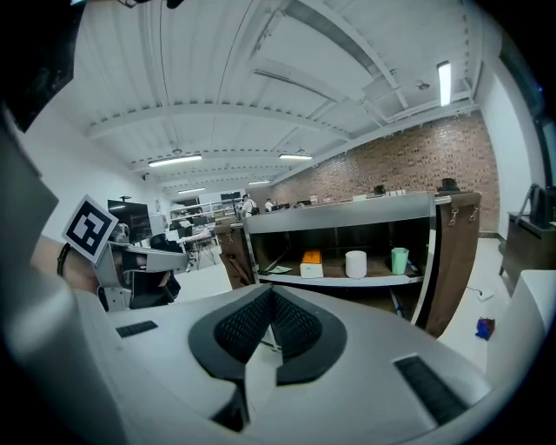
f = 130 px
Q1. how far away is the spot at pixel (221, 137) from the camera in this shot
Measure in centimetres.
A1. 253.1 centimetres.

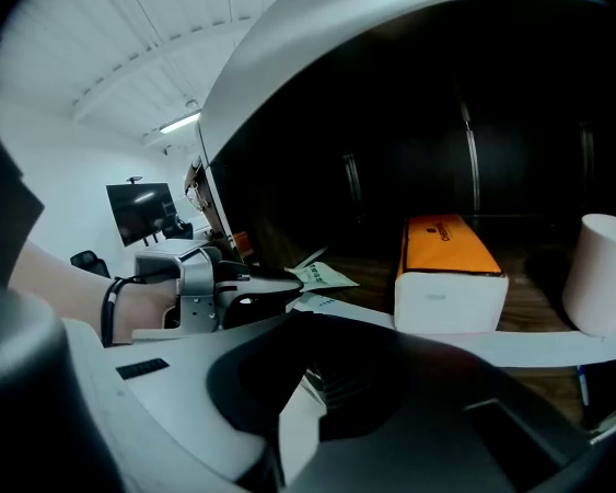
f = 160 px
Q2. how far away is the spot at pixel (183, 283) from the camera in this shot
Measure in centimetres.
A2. 11.7 centimetres.

